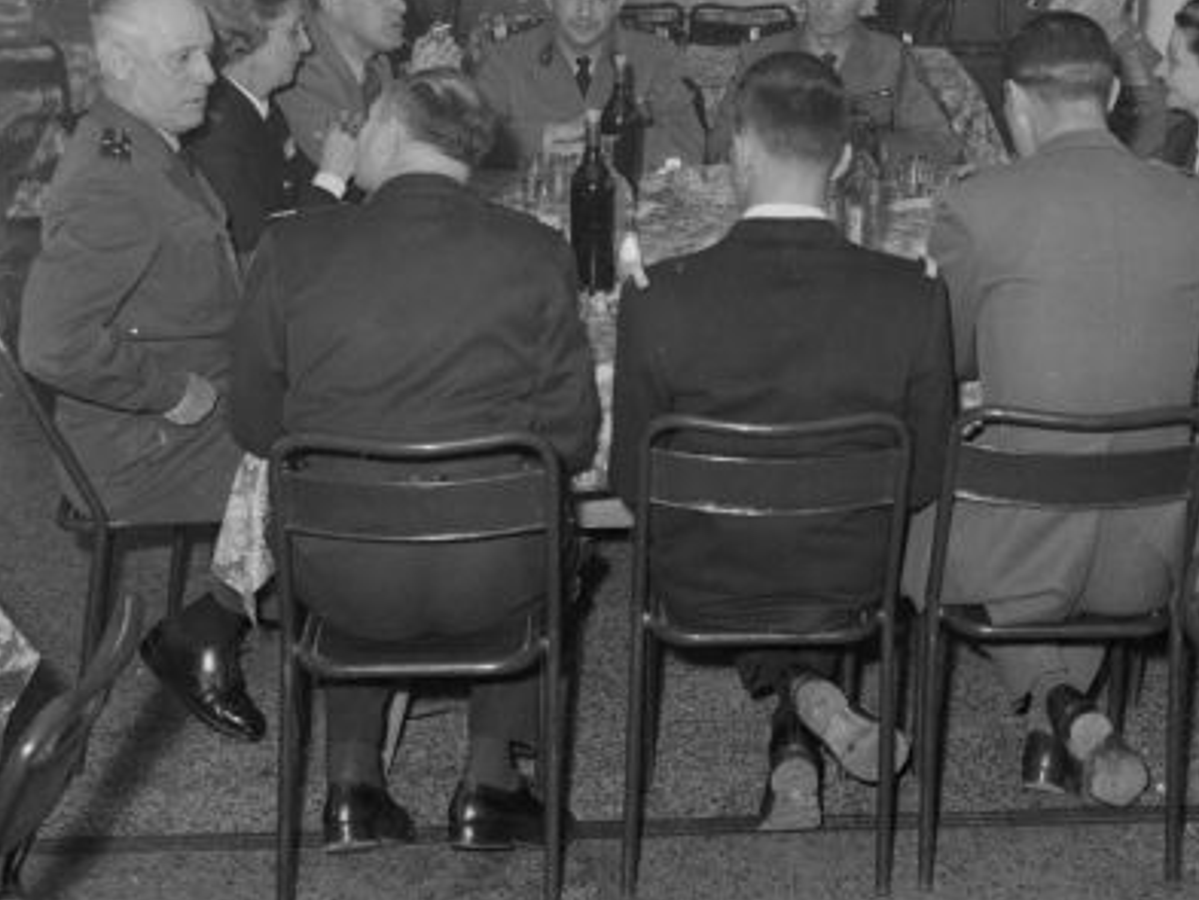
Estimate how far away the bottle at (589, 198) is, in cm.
383.4
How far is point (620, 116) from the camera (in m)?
4.582
